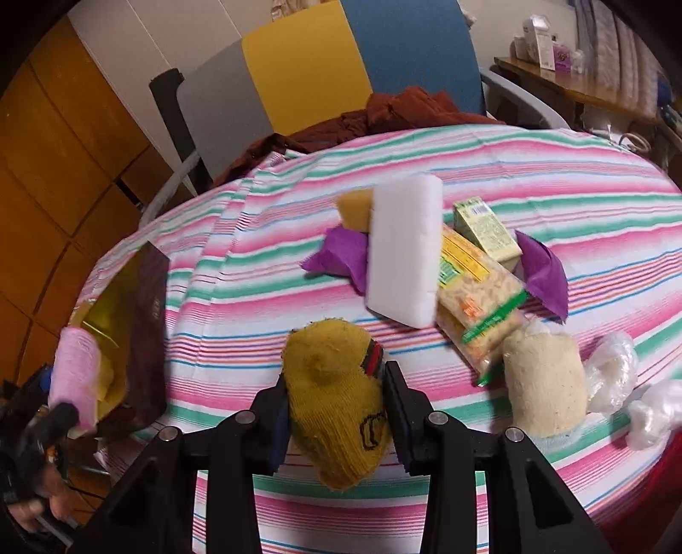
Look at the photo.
What depth does the camera see the spot at pixel (401, 264) at?
A) 0.08 m
B) 0.16 m
=> B)
How far off is the spot at pixel (288, 89) from the spot at pixel (360, 408)?
A) 0.57 m
B) 2.67 m
C) 1.59 m
D) 0.95 m
=> D)
How far does the spot at pixel (452, 111) lie from the point of view of this shot?
A) 0.49 m
B) 0.24 m
C) 0.12 m
=> A)
Tell me the distance between the camera and the spot at pixel (360, 408).
A) 0.08 m
B) 0.16 m
=> A)
How far is the spot at pixel (371, 442) from me, looking through this camera?
A) 0.17 m
B) 0.08 m
=> B)
Check whether the distance from the camera to the spot at pixel (403, 405) is below 0.03 m.
A) Yes
B) No
=> B)
